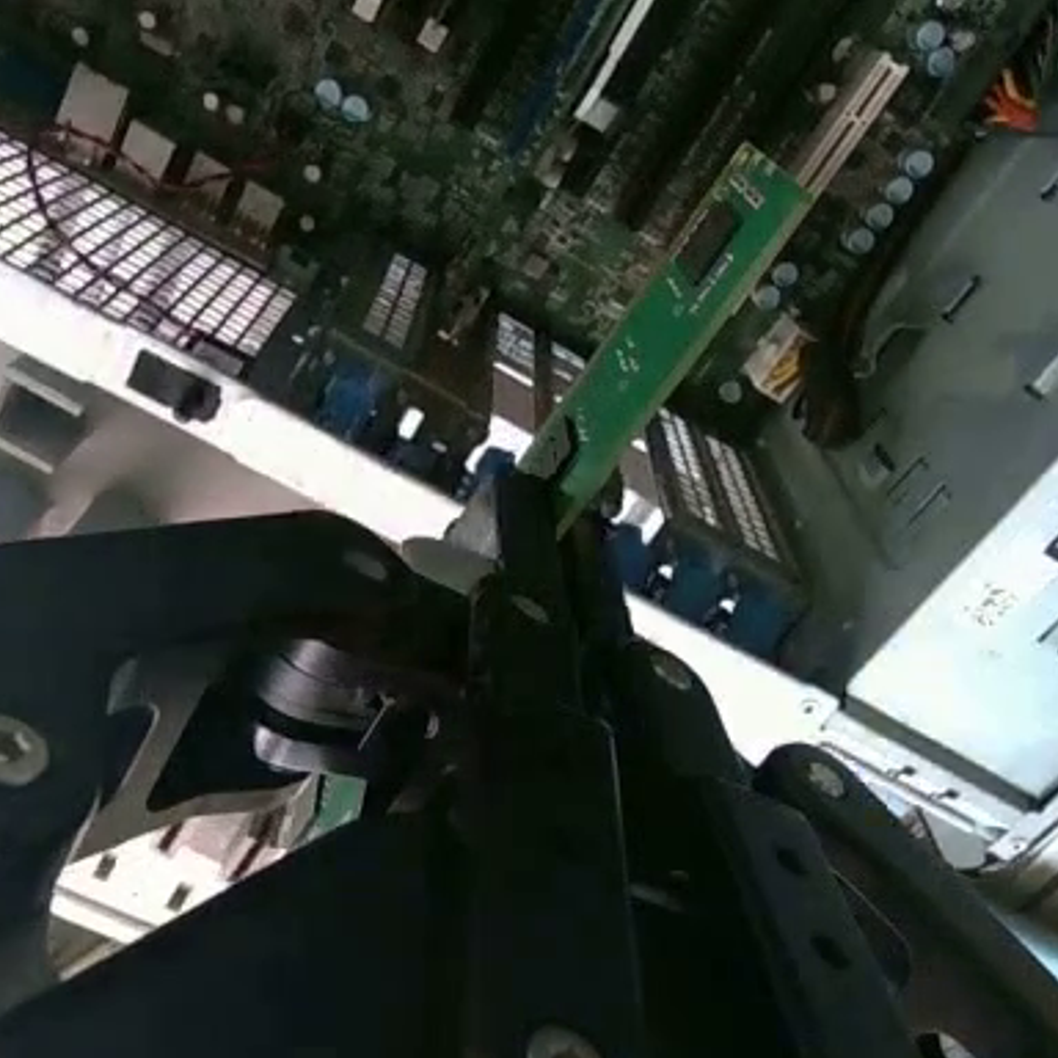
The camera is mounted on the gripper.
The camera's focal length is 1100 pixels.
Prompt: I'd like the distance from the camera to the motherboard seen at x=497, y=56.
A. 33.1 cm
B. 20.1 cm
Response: A

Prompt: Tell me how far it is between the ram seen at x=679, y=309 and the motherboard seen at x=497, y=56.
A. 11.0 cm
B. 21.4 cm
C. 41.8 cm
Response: B

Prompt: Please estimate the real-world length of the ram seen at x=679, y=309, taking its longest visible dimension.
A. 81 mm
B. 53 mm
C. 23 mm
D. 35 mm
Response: B

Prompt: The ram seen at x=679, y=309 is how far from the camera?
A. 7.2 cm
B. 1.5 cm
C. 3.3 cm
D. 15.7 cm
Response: D

